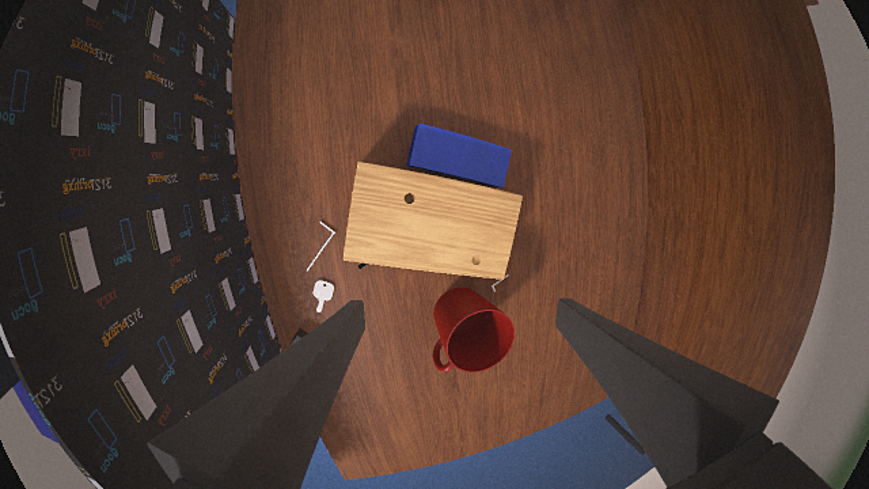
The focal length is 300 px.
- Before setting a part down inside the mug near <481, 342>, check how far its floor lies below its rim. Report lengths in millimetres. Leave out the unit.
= 92
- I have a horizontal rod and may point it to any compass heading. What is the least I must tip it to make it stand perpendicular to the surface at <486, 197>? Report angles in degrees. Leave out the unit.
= 90
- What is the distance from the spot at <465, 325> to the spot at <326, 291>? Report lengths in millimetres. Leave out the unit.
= 212
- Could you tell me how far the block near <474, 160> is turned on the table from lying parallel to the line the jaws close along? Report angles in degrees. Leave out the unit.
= 12
